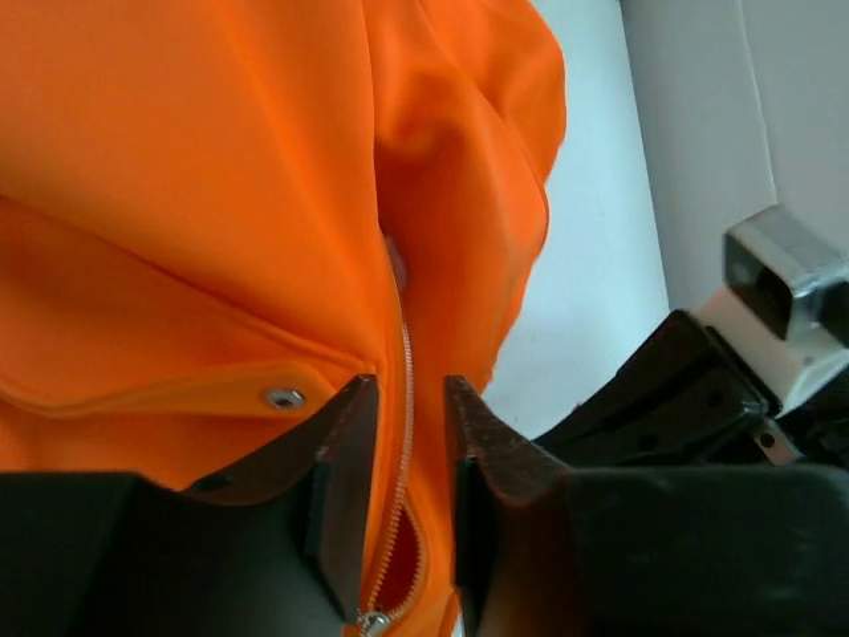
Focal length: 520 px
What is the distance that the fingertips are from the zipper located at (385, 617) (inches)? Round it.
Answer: Roughly 5 in.
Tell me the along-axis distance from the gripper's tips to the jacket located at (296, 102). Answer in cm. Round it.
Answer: Roughly 15 cm.
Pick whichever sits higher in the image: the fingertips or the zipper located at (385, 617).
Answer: The fingertips.
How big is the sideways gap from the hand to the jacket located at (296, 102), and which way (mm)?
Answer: Left 55 mm.
